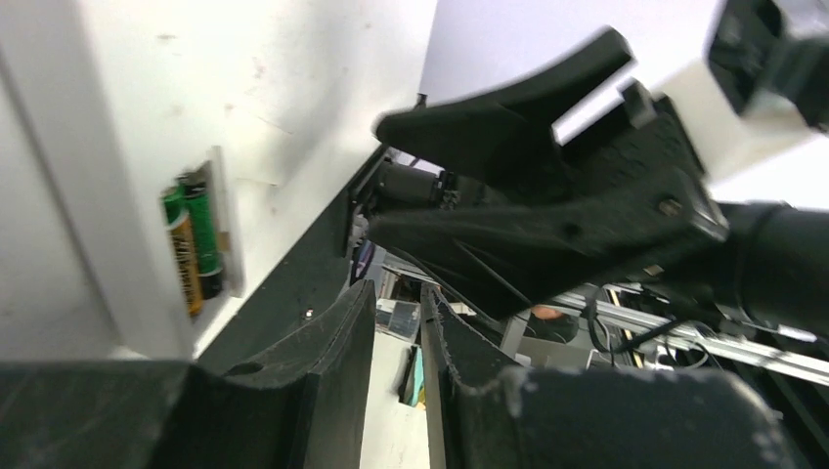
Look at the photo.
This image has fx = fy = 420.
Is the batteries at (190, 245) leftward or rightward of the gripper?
Left for the batteries at (190, 245).

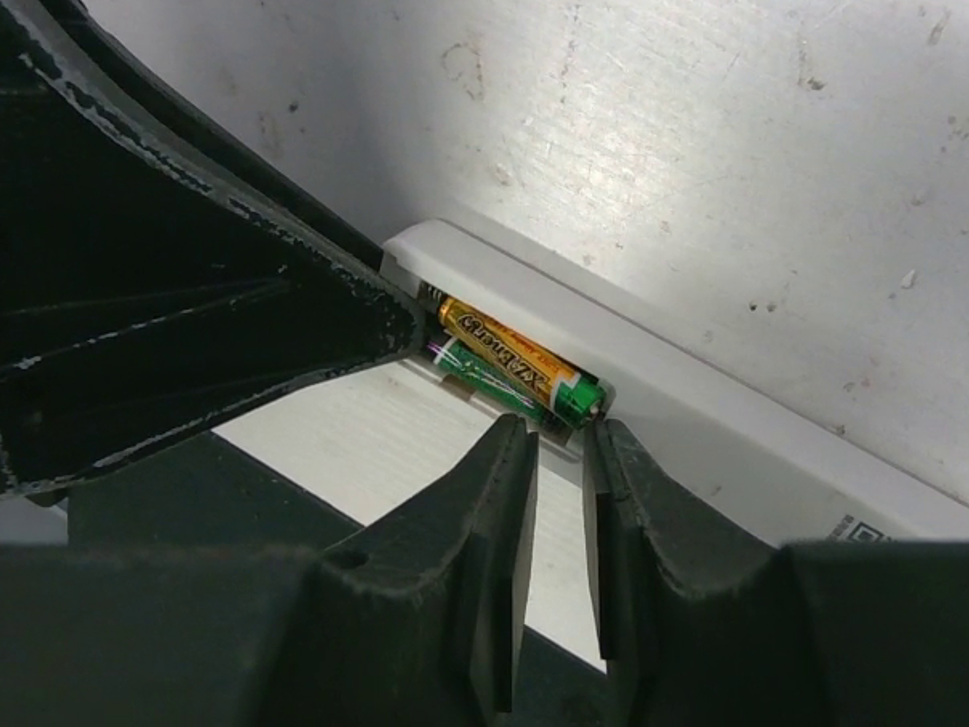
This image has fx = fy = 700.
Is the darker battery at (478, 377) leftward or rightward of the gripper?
Left for the darker battery at (478, 377).

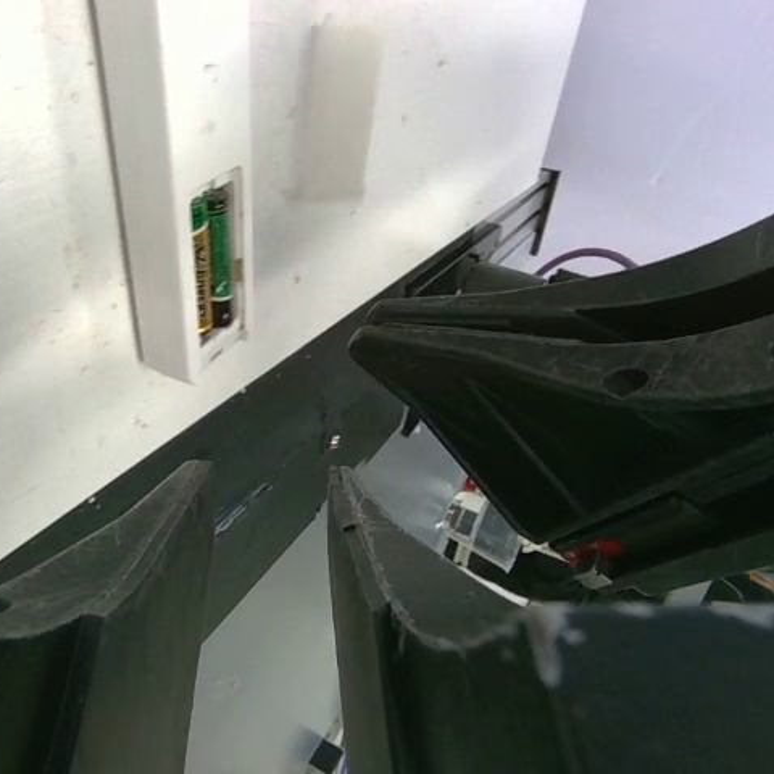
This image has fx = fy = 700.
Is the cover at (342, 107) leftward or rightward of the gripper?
Right for the cover at (342, 107).

